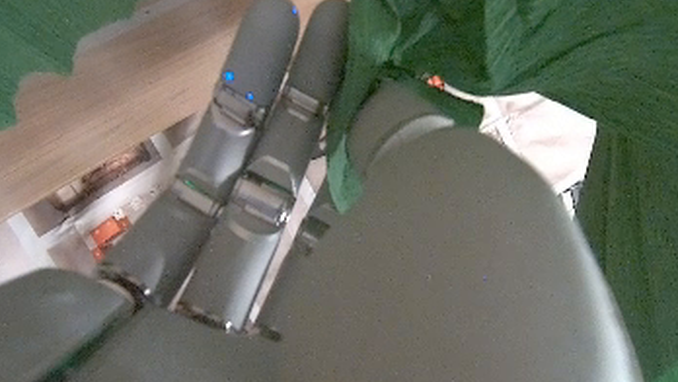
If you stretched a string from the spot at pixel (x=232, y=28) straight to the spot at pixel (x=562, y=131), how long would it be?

0.622 meters.

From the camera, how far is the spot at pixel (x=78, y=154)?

0.454 meters.

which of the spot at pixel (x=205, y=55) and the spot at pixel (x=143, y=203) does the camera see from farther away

The spot at pixel (x=143, y=203).

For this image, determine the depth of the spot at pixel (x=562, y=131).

0.801 meters.

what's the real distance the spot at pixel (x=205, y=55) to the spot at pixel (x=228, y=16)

0.056 meters.

